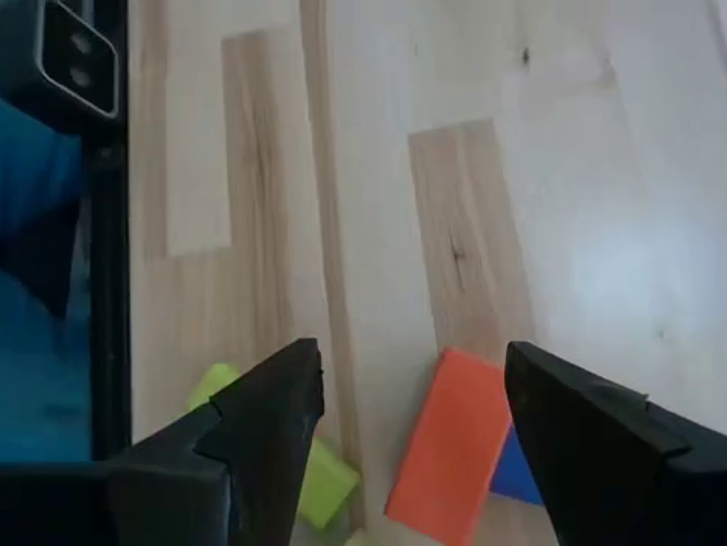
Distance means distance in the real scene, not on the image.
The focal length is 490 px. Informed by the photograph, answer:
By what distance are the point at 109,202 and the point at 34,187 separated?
511mm

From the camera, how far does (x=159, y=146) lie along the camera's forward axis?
24.6 centimetres

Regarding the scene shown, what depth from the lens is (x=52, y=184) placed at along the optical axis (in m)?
0.660

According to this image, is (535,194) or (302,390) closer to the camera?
(302,390)

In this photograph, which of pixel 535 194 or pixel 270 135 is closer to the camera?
pixel 535 194

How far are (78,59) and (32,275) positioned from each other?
1.759 ft

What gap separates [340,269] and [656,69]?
0.155 meters

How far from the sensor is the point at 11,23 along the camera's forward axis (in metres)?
0.211

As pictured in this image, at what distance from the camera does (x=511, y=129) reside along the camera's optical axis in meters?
0.208

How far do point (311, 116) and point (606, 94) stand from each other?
0.128 m

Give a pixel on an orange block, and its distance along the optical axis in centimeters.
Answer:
(450, 449), 16.1 centimeters

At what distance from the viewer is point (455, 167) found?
0.689 ft

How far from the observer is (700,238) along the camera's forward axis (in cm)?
18.3

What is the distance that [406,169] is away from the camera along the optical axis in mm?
215

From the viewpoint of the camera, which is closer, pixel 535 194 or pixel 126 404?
pixel 535 194

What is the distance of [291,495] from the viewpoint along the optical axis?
0.088 metres

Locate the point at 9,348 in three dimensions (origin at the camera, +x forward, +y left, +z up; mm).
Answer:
(559, 404, -86)

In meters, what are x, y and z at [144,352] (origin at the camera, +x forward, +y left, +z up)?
(0.227, 0.101, -0.037)
